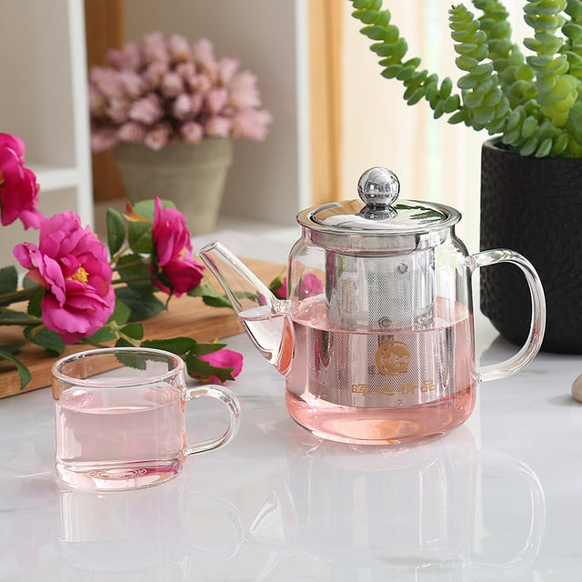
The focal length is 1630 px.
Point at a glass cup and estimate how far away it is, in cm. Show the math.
Position in the image: (126, 416)
Endpoints: (55, 424), (239, 406)
Apparent size = sqrt((239 - 55)^2 + (424 - 406)^2) = 185 px
Real size: about 8.7 cm
Depth = focal length * real size / apparent size = 1630 * 8.7 / 185 = 76.7 cm
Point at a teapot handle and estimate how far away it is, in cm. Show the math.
Position in the image: (535, 314)
Endpoints: (513, 251), (518, 371)
Apparent size = sqrt((518 - 513)^2 + (371 - 251)^2) = 120 px
Real size: about 6.2 cm
Depth = focal length * real size / apparent size = 1630 * 6.2 / 120 = 84.2 cm
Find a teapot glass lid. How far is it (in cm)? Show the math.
Position in the image: (377, 211)
Endpoints: (299, 213), (457, 211)
Apparent size = sqrt((457 - 299)^2 + (213 - 211)^2) = 158 px
Real size: about 7.8 cm
Depth = focal length * real size / apparent size = 1630 * 7.8 / 158 = 80.5 cm
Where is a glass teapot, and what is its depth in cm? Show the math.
Position in the image: (374, 317)
Endpoints: (199, 255), (521, 366)
Apparent size = sqrt((521 - 199)^2 + (366 - 255)^2) = 341 px
Real size: about 16.8 cm
Depth = focal length * real size / apparent size = 1630 * 16.8 / 341 = 80.3 cm
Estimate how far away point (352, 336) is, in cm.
79.3
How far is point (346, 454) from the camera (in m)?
0.81
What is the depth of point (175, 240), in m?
0.97
